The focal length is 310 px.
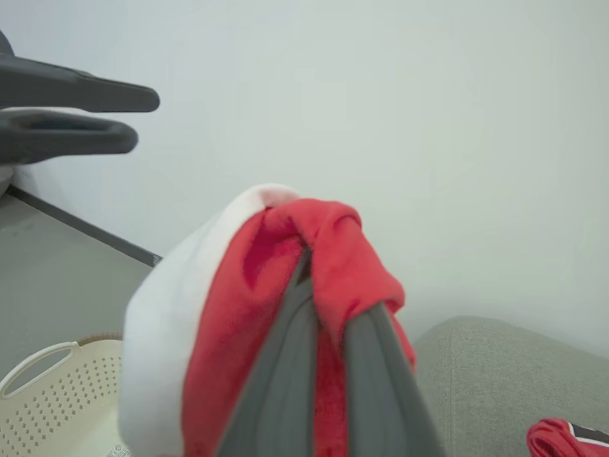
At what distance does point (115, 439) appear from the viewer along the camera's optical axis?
0.516 meters

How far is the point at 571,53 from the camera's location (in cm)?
35.5

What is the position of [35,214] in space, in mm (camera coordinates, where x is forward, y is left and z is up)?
(990, 842, 43)

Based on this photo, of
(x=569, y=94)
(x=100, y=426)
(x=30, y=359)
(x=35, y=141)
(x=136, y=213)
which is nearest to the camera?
(x=35, y=141)

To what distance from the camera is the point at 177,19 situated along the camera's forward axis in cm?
56.0

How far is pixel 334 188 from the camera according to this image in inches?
22.37

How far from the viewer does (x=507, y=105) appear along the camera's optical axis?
1.338 feet

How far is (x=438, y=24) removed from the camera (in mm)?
402

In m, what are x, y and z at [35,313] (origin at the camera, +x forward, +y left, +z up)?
(0.693, 0.591, -0.186)

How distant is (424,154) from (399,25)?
183mm

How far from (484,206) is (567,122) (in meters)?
0.149

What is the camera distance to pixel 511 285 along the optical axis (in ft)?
1.652

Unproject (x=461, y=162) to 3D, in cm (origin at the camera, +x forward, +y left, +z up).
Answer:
(46.3, -23.7, 9.8)

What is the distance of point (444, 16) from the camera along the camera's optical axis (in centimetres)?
39.5

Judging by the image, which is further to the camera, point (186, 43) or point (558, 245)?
point (186, 43)

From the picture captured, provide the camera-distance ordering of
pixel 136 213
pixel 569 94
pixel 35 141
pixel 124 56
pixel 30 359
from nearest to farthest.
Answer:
pixel 35 141 → pixel 569 94 → pixel 30 359 → pixel 124 56 → pixel 136 213

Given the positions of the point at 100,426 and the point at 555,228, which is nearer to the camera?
the point at 555,228

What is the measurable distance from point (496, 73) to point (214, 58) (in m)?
0.455

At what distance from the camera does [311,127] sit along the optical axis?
0.539 metres

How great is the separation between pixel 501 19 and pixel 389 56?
142mm

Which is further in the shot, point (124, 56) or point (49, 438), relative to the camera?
point (124, 56)

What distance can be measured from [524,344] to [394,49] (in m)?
0.431

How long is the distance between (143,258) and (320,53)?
0.713m
